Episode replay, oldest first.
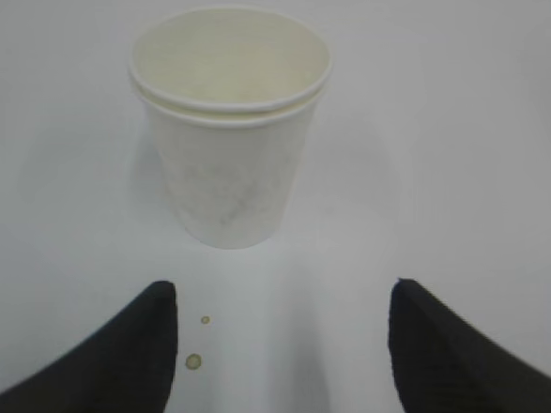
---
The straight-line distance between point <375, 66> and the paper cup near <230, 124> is 216 mm.
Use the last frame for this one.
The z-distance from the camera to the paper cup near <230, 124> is 154 mm.
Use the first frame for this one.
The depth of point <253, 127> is 157 mm.
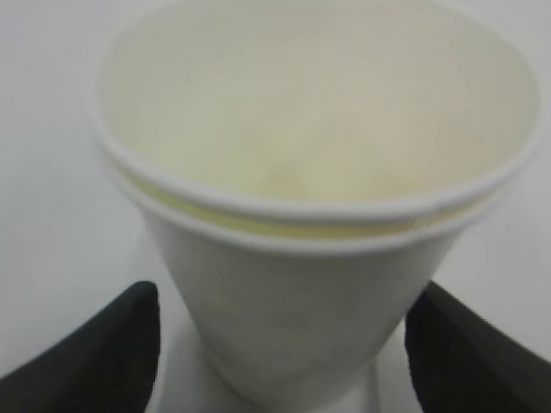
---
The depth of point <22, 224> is 165 mm.
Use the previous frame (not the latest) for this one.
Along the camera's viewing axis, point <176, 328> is 120 mm out.
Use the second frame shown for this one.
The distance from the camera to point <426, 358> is 108 mm.
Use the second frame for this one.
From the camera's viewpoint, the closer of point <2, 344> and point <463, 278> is point <2, 344>.
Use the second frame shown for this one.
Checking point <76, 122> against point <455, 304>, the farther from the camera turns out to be point <76, 122>.
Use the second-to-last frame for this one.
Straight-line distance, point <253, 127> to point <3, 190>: 149 mm.
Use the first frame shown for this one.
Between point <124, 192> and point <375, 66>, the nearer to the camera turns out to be point <124, 192>.
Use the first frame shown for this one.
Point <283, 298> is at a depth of 203 mm.
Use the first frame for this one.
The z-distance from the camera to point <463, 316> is 202 mm.
